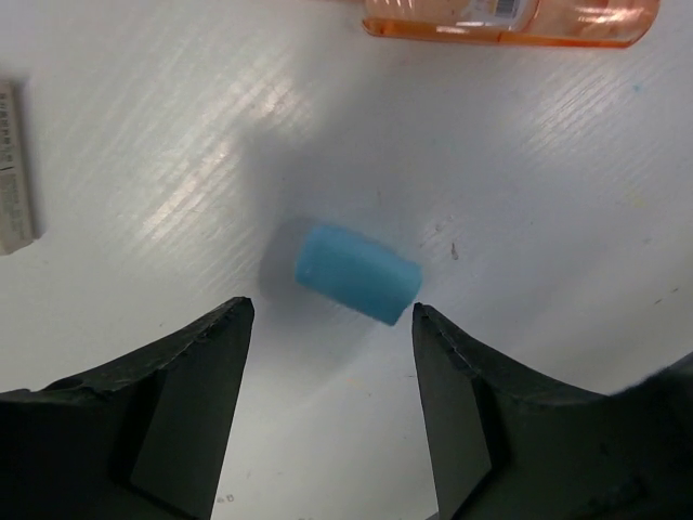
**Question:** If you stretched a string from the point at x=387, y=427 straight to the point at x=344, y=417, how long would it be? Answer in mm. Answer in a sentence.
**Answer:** As the crow flies, the point at x=387, y=427 to the point at x=344, y=417 is 20 mm.

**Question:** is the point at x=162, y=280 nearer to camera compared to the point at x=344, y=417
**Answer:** Yes.

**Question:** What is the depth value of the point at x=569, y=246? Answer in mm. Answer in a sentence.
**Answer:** By my estimate, the point at x=569, y=246 is 159 mm from the camera.

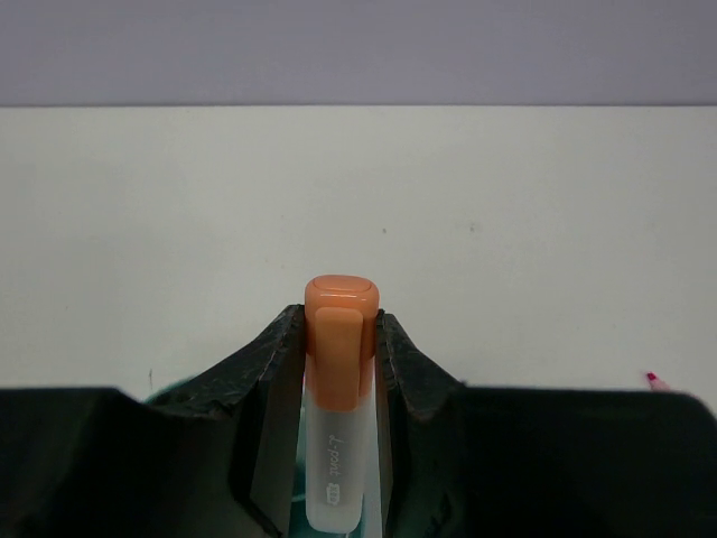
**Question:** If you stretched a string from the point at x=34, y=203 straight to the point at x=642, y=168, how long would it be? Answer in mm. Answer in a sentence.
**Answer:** As the crow flies, the point at x=34, y=203 to the point at x=642, y=168 is 581 mm.

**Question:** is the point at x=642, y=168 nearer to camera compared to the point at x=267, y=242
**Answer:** No.

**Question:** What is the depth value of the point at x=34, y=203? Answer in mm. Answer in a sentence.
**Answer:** By my estimate, the point at x=34, y=203 is 381 mm from the camera.

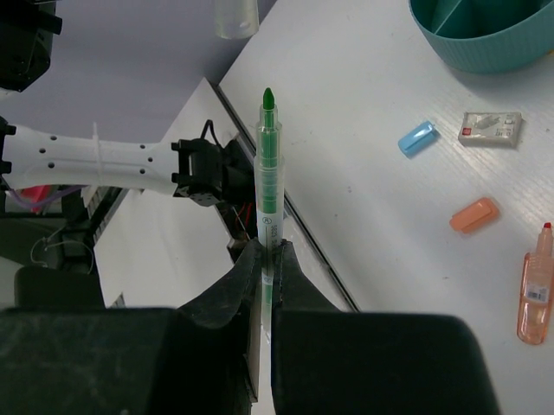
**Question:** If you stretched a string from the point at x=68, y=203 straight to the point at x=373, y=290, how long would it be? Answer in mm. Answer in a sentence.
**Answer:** As the crow flies, the point at x=68, y=203 to the point at x=373, y=290 is 1676 mm.

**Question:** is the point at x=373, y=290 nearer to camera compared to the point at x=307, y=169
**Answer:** Yes.

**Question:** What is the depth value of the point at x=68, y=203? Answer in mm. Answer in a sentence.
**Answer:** By my estimate, the point at x=68, y=203 is 1630 mm from the camera.

